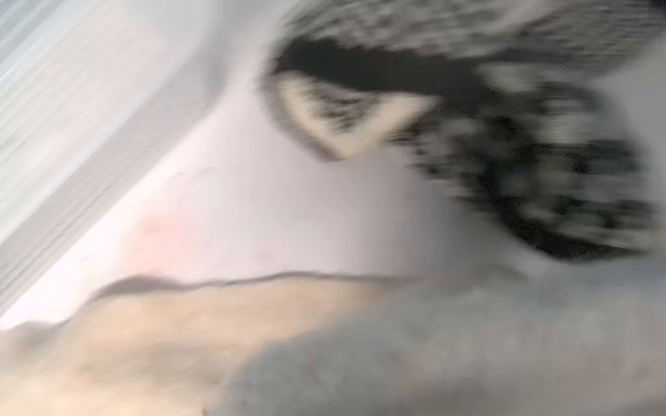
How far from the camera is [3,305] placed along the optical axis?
333 mm

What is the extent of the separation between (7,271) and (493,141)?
12.54 inches

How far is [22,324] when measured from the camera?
332 millimetres

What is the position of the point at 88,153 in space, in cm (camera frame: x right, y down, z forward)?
(-15.0, -3.1, 26.1)

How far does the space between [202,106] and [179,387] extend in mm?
191

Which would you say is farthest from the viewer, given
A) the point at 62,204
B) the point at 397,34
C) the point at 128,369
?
the point at 128,369

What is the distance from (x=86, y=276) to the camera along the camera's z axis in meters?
0.34

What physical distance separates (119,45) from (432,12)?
29.3 cm

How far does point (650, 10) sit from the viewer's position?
0.882 feet

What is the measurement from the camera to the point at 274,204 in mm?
337

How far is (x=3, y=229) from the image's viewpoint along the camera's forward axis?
0.804 ft

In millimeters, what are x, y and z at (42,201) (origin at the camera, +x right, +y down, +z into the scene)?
(-176, -3, 253)

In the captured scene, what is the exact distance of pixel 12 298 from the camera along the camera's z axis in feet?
1.10

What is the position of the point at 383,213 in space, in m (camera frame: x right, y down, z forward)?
(0.030, 0.002, 0.326)

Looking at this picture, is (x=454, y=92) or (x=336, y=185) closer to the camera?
(x=454, y=92)

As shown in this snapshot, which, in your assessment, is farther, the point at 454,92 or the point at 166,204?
the point at 166,204

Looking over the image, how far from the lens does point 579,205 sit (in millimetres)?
254

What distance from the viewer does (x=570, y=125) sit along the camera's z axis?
0.24m

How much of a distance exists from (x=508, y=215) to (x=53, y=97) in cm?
38.1

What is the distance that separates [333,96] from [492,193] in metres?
0.10

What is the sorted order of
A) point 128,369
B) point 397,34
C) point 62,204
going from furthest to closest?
point 128,369 > point 62,204 > point 397,34

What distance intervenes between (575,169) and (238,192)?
0.20 m

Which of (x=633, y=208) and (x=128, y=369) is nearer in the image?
(x=633, y=208)
